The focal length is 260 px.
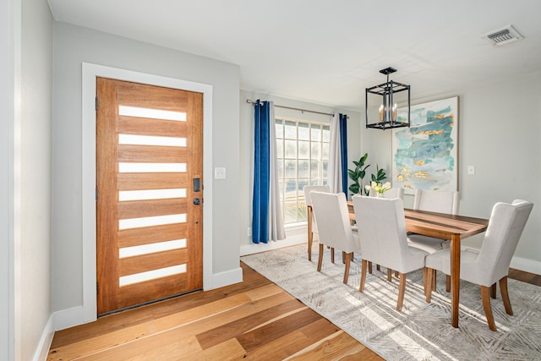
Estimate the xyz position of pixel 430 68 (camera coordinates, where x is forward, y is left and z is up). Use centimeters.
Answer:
(300, -182, 128)

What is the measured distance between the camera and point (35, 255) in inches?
63.7

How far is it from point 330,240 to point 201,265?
145cm

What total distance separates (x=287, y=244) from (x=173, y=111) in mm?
2752

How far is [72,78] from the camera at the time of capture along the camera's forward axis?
82.8 inches

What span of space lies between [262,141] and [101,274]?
254 cm

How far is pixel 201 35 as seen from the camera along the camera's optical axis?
2.29 m

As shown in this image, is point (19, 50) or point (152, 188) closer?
point (19, 50)

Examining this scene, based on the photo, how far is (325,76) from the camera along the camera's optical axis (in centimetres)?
332

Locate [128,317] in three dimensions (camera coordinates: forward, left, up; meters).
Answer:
(2.25, 1.21, -1.17)

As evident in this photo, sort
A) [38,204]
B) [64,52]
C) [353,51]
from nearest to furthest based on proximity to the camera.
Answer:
[38,204]
[64,52]
[353,51]

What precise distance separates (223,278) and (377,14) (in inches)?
109

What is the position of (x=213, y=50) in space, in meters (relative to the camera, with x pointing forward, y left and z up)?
(2.58, 0.56, 1.27)

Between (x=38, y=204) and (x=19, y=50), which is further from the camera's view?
(x=38, y=204)

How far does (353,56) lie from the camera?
8.89ft

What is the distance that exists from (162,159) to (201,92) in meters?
0.79

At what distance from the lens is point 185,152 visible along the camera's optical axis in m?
2.62

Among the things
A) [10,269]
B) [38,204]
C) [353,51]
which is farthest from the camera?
[353,51]

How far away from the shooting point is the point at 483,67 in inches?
117

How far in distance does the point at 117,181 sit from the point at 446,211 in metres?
3.58

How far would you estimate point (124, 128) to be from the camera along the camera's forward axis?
2.33m

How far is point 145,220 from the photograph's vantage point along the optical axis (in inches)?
96.0
